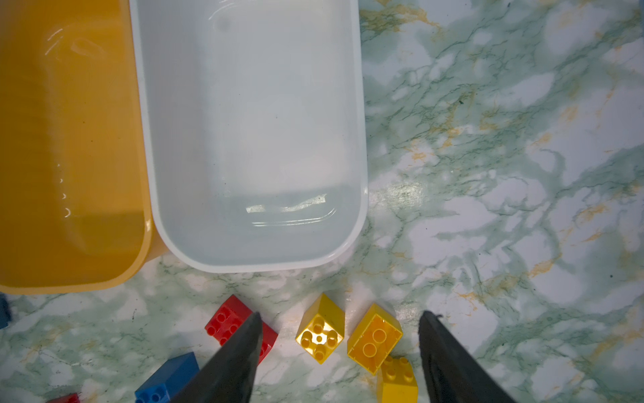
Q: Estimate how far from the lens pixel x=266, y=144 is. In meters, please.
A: 0.224m
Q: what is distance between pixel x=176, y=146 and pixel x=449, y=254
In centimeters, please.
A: 26.1cm
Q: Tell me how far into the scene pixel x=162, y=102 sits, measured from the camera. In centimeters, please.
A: 16.7cm
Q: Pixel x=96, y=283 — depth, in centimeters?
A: 17.4cm
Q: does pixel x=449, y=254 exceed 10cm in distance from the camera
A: Yes
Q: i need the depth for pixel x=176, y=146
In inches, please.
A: 6.9in
